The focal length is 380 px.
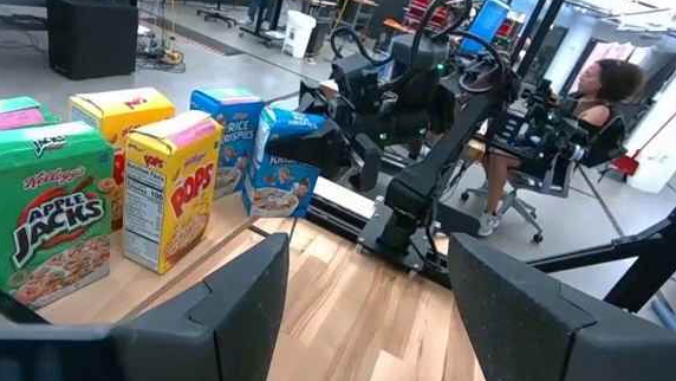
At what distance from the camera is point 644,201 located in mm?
4530

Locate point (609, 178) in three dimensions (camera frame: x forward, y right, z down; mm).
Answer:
(4930, 3533, -161)

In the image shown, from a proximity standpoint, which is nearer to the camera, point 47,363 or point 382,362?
point 47,363

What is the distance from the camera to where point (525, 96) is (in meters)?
2.113

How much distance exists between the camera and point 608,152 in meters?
2.559

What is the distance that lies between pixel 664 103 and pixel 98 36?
18.628 feet

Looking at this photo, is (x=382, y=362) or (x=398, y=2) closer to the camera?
(x=382, y=362)

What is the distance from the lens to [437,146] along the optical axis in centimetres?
66.5

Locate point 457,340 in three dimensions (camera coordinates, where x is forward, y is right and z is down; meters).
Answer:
(0.595, 0.186, 0.232)

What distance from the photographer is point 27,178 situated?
229 millimetres

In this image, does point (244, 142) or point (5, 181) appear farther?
point (244, 142)

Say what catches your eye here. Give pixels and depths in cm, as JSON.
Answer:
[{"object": "table", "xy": [349, 312], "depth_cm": 57.6}]

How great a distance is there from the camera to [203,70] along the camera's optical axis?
12.183 feet

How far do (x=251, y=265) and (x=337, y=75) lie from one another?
1.263 ft

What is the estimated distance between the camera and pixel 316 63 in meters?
5.097

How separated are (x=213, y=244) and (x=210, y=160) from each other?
9.7cm

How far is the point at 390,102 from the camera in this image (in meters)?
0.453

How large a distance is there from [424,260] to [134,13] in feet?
10.590
